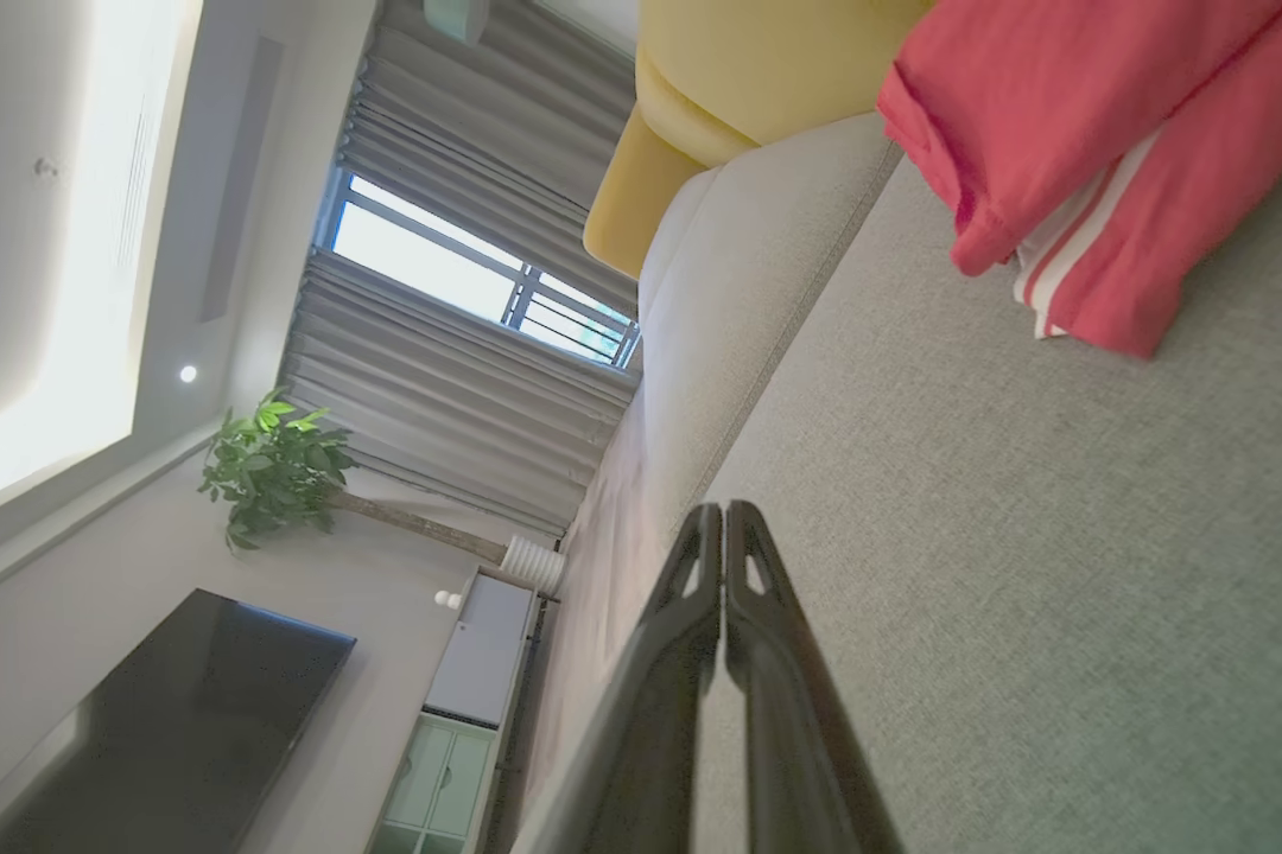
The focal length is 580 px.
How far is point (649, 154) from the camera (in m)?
2.454
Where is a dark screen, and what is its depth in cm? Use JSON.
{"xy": [159, 725], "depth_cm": 200.1}
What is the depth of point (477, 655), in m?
2.629
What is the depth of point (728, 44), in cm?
78.5
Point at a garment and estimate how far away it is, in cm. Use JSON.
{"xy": [1096, 132], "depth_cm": 15.6}
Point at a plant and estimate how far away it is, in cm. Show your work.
Pixel: (271, 467)
Edge pixels: (246, 550), (299, 411)
Apparent size = √((299 − 246)² + (550 − 411)²) = 149 px
Physical size ≈ 77.1 cm
Distance from the camera = focal length × physical size ÷ apparent size = 580 × 77.1 ÷ 149 = 300.1 cm
